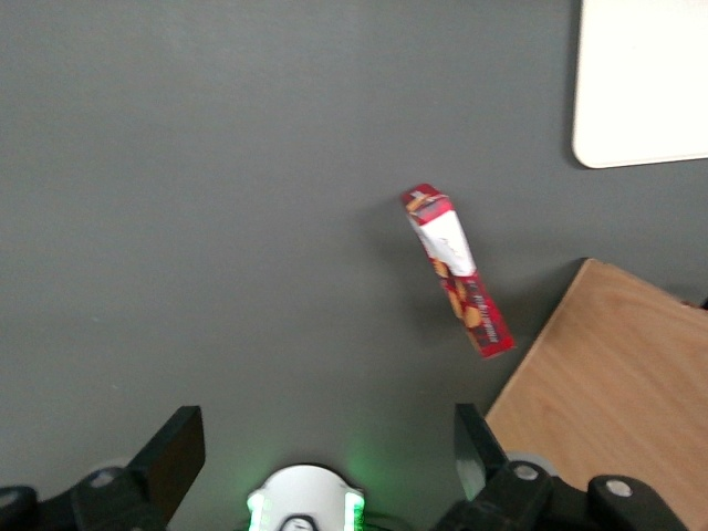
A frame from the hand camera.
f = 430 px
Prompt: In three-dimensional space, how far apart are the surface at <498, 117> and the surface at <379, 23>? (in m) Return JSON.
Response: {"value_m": 0.180}

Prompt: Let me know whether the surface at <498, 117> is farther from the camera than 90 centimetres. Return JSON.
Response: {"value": false}

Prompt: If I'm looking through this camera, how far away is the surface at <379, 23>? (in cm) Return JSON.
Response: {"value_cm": 49.3}

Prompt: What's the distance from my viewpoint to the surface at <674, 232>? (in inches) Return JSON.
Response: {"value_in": 22.7}

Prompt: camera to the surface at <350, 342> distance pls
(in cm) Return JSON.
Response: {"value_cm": 62.0}

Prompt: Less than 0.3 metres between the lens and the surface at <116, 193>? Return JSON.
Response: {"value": false}

